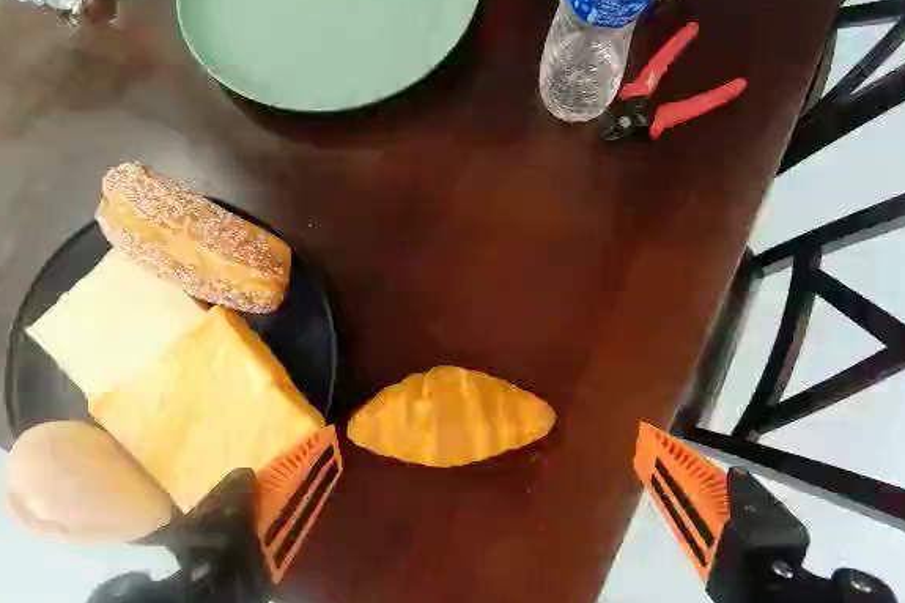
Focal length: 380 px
Could you tell me whether the croissant would fit into a gap 3.6 in wide?
a) No
b) Yes
-> b
how long is the croissant actually, not in the image
a) 12.0 in
b) 5.5 in
-> b
Could you check which is nearer to the camera, the croissant or the counter?
a) the counter
b) the croissant
-> b
What's the camera depth reading for the green plate at (332,27)?
a) 12.1 in
b) 7.2 in
c) 34.5 in
d) 20.4 in
-> a
